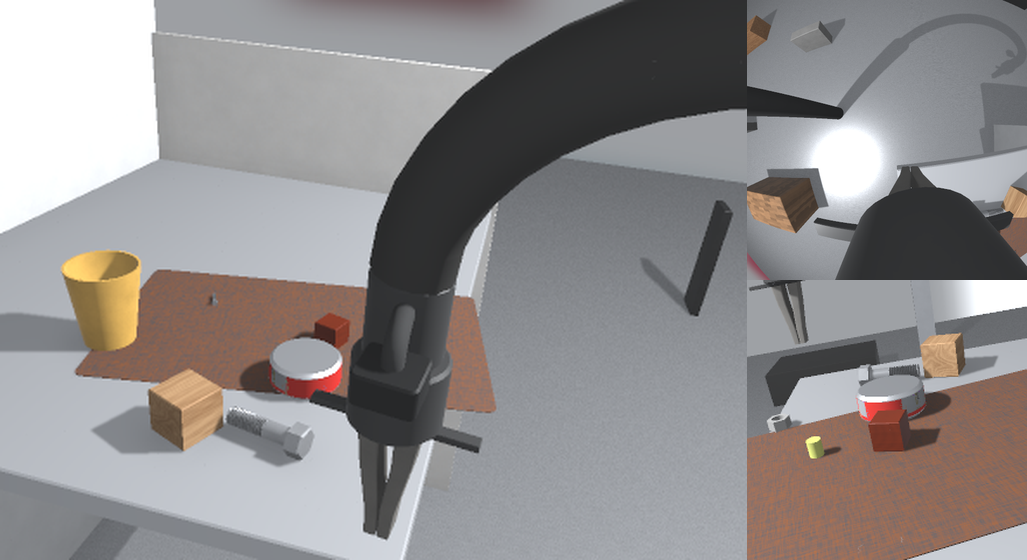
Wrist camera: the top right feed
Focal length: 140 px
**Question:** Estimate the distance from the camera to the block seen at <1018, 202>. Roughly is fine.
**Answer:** 18 centimeters

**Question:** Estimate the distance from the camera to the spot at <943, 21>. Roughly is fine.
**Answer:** 88 centimeters

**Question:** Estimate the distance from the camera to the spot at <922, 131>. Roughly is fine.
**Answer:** 100 centimeters

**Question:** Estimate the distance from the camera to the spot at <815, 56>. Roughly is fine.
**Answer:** 101 centimeters

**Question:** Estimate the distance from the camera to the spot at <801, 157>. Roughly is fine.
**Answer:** 111 centimeters

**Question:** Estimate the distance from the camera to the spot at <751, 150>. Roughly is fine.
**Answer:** 119 centimeters

